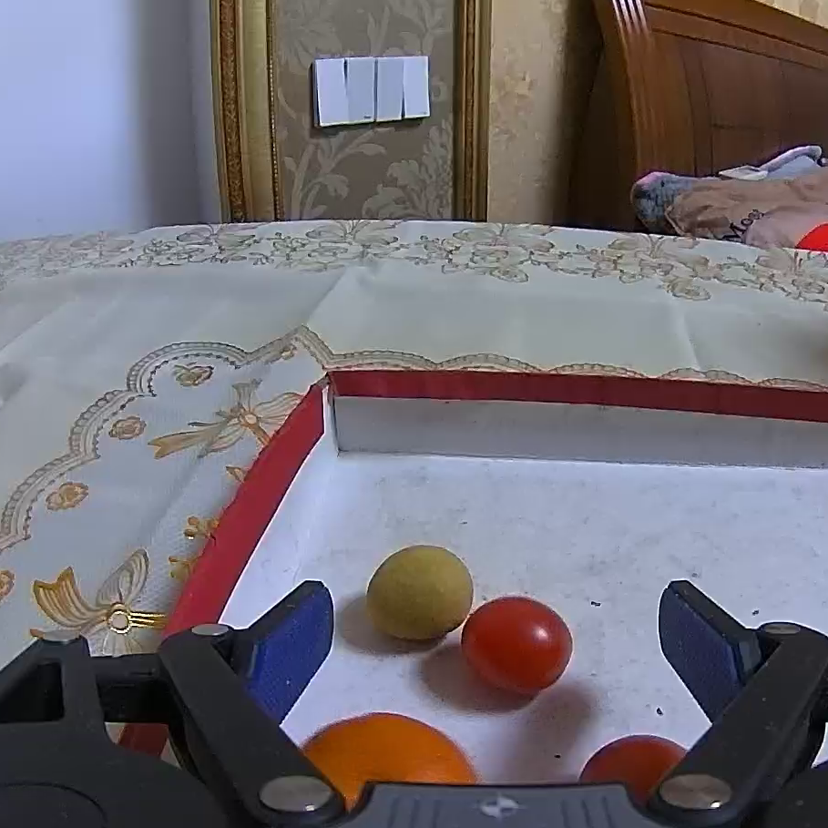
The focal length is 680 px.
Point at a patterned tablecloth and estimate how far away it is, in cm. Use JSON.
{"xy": [2, 414], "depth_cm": 27.6}
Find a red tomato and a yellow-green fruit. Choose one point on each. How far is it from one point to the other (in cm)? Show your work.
Red tomato: at (515, 643), depth ≈ 16.0 cm
Yellow-green fruit: at (419, 591), depth ≈ 17.5 cm
Gap across the image ≈ 2.6 cm
Depth gap = 17.5 − 16.0 = 1.5 cm
Total distance = √(gap across the image² + depth gap²) = √(2.6² + 1.5²) = 3.0 cm
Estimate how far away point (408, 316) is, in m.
0.38
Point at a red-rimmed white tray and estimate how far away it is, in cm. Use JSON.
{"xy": [669, 393], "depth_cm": 24.9}
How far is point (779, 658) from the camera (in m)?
0.09
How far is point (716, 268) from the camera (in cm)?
48.3
